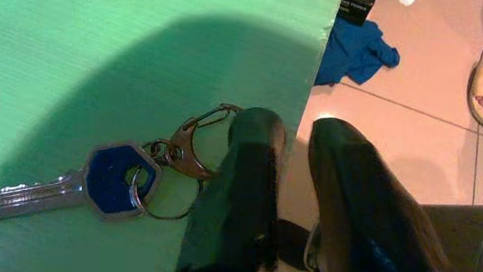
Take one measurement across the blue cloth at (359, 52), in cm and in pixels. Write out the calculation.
True size ≈ 13.6 cm
Endpoints: (356, 81), (362, 25)
Size in pixels = √((362 − 356)² + (81 − 25)²) = 56 px
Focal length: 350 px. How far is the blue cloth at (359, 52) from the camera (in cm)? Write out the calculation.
Distance from the camera = focal length × true size / size in pixels = 350 × 13.6 / 56 = 85.0 cm
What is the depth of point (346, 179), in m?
0.071
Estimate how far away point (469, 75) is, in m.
0.875
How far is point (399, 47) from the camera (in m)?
0.889
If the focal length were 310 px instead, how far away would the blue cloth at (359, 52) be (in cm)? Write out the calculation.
Distance from the camera = focal length × true size / size in pixels = 310 × 13.6 / 56 = 75.3 cm
